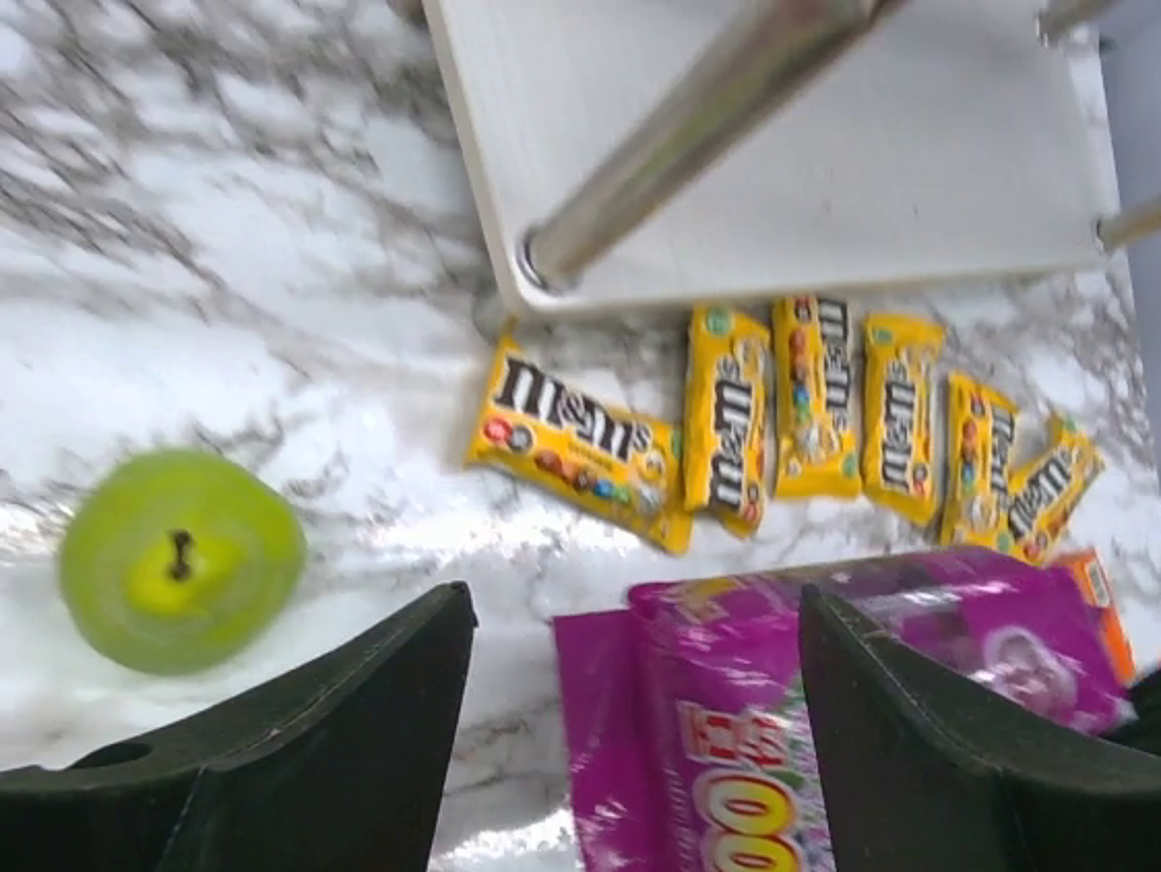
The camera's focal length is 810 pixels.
Judging by the image, how wide do you think the green fruit is? No need to be exact. Answer in a sentence. Answer: My estimate is 65 mm.
Tell me the distance between the camera and the green fruit. No need to be exact. Answer in a sentence. Answer: The depth is 221 mm.
